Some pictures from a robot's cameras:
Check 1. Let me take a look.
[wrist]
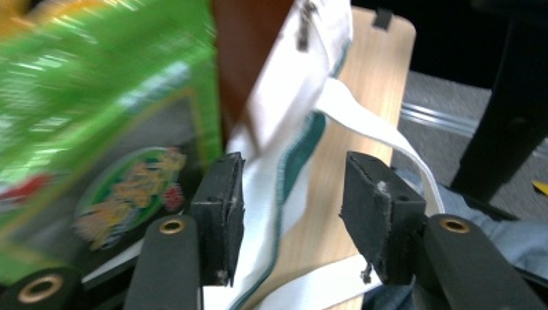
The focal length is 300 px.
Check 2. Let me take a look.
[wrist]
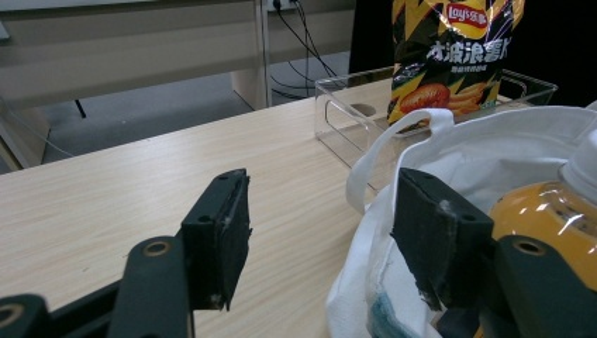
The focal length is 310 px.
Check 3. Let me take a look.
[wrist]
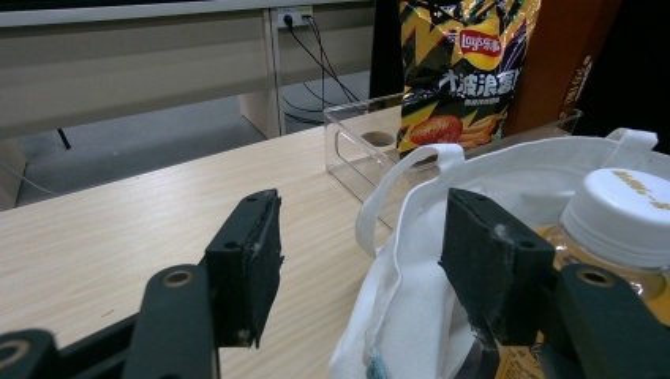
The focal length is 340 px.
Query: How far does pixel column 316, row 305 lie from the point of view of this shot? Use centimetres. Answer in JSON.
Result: {"result_cm": 26.5}
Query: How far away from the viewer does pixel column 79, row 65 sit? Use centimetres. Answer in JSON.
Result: {"result_cm": 117.4}
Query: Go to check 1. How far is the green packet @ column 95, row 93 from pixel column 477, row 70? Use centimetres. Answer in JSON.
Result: {"result_cm": 113.9}
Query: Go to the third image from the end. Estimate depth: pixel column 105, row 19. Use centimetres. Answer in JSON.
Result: {"result_cm": 9.2}
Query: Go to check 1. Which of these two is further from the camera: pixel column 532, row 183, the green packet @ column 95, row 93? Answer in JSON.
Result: {"result": "pixel column 532, row 183"}
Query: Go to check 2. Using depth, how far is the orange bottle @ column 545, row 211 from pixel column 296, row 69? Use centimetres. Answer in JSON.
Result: {"result_cm": 212.9}
